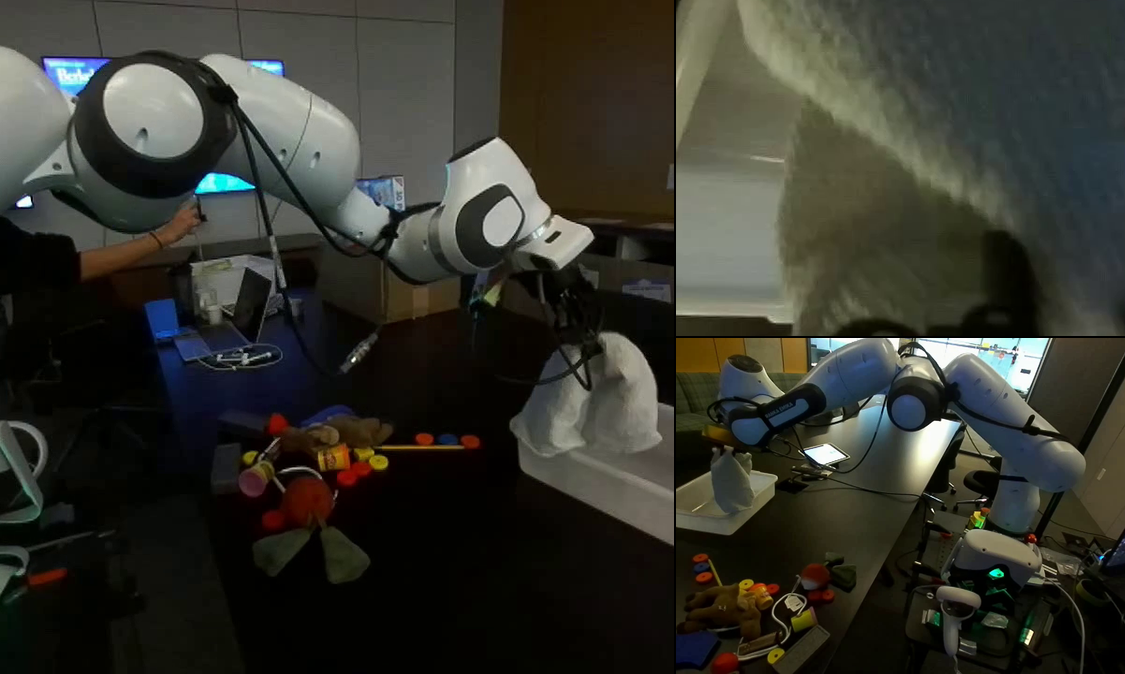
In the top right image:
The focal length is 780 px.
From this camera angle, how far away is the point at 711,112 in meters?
0.452

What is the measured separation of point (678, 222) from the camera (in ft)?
1.577

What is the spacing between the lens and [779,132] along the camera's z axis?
480 mm

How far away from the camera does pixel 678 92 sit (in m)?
0.315

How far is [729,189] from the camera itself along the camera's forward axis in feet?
1.633

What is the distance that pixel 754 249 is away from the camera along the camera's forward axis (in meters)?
0.514
